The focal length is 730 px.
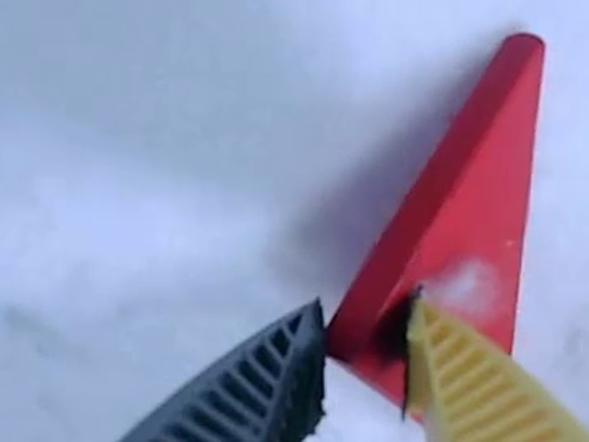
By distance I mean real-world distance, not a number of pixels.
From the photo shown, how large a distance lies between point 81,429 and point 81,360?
0.056ft

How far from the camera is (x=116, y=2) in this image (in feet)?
0.413

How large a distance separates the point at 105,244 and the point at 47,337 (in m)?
0.024

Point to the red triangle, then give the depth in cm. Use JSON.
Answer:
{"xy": [483, 184], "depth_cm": 12.0}

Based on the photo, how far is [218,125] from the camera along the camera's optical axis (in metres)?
0.132

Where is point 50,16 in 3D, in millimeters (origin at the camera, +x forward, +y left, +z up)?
(128, 41, 34)

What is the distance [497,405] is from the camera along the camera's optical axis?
99mm

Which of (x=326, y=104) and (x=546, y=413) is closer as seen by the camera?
(x=546, y=413)

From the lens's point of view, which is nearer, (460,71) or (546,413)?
(546,413)

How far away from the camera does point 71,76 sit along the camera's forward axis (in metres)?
0.132

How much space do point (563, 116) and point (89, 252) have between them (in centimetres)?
9.2

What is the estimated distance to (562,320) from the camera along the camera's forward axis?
5.56 inches

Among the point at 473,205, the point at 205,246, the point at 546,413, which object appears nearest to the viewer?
the point at 546,413

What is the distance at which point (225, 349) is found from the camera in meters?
0.150

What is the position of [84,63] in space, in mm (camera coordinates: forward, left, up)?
(130, 36, 27)

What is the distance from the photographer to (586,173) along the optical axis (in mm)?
130

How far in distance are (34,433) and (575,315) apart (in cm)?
11.4

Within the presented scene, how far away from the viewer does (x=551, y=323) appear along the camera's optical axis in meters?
0.142
